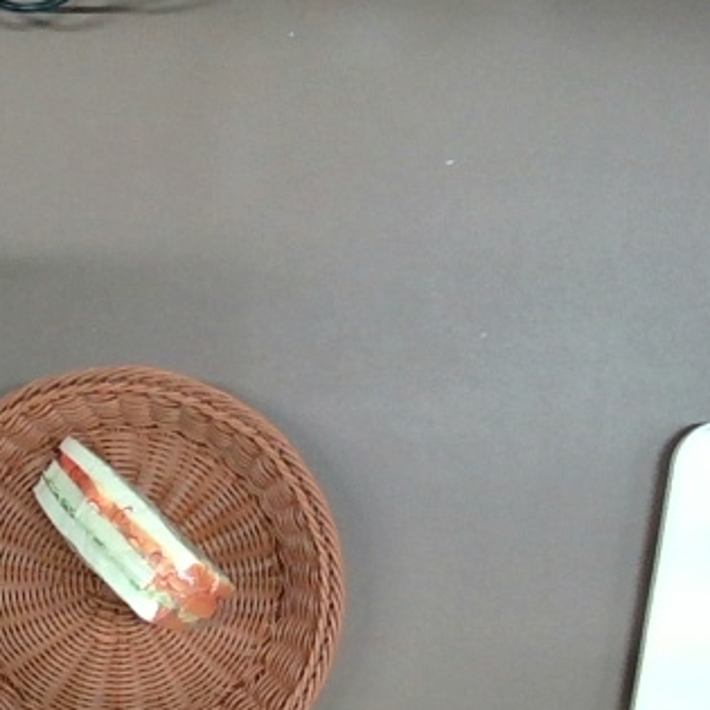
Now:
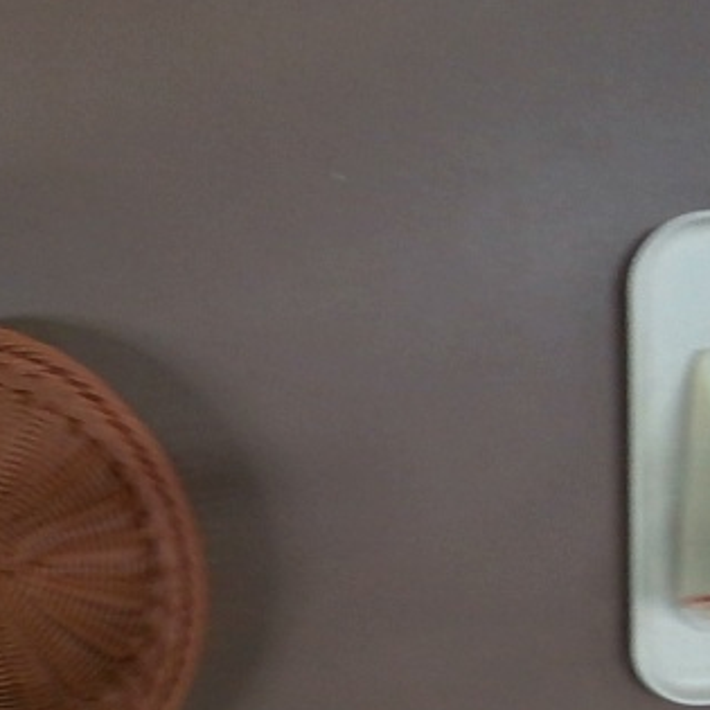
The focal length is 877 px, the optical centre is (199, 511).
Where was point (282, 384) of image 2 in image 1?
[408, 481]
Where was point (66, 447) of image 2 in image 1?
[228, 497]
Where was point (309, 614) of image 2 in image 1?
[390, 669]
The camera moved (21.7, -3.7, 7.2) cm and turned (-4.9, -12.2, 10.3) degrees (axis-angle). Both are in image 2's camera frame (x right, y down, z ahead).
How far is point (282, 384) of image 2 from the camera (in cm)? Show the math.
Same point in image 1: (408, 481)
Lens distortion: small
Without the rotation = (408, 481) rotated by (4.9, 12.2, -10.3) degrees = (604, 342)
Disparity in x = 604 - 282 = 322 px
Pixels from centre = 604 - 199 = 405 px
Depth = (focal length × move right - pixels from centre × move ahead) / disparity = (877 × 21.7 - 405 × 7.2) / 322 = (19030.9 - 2916) / 322 = 16114.9 / 322 = 50.0 cm
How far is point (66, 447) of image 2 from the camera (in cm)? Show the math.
Same point in image 1: (228, 497)
Lens distortion: small
Without the rotation = (228, 497) rotated by (4.9, 12.2, -10.3) degrees = (409, 398)
Disparity in x = 409 - 66 = 343 px
Pixels from centre = 409 - 199 = 210 px
Depth = (focal length × move right - pixels from centre × move ahead) / disparity = (877 × 21.7 - 210 × 7.2) / 343 = (19030.9 - 1512) / 343 = 17518.9 / 343 = 51.1 cm
